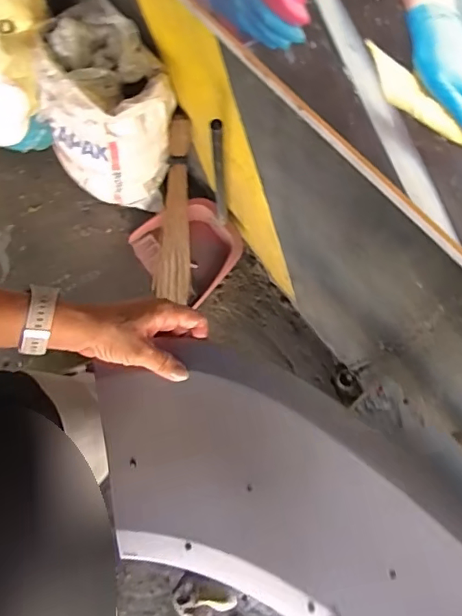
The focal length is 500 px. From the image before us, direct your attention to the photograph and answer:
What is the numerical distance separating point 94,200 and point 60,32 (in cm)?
57.0

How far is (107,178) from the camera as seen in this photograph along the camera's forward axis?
1.389m

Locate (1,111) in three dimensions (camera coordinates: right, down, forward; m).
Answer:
(-0.701, -0.598, 1.447)

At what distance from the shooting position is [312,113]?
2.449 feet

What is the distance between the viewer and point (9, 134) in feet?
4.978

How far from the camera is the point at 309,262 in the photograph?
50.56 inches

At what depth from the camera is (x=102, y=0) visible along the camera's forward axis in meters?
1.163

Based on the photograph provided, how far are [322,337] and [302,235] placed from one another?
0.443 metres

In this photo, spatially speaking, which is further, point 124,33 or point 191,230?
point 191,230

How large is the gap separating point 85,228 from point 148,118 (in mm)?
523

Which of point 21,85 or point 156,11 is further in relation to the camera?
point 21,85

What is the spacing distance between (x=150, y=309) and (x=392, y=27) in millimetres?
408

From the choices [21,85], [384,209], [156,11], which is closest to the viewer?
[384,209]

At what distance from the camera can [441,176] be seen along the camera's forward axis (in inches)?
23.70

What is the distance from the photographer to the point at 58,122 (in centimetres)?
122.0

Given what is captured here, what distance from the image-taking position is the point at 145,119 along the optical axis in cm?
117.7

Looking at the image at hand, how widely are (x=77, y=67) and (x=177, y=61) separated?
0.826ft

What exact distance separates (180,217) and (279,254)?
32.4 cm

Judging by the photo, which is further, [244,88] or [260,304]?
[260,304]

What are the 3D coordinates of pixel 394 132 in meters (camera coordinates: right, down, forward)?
(0.215, -0.229, 0.625)

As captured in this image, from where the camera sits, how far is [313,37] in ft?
2.022

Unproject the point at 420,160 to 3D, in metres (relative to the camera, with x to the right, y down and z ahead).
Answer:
(0.245, -0.190, 0.620)

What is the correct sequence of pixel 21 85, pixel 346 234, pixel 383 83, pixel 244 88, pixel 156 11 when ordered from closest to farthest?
pixel 383 83
pixel 244 88
pixel 346 234
pixel 156 11
pixel 21 85
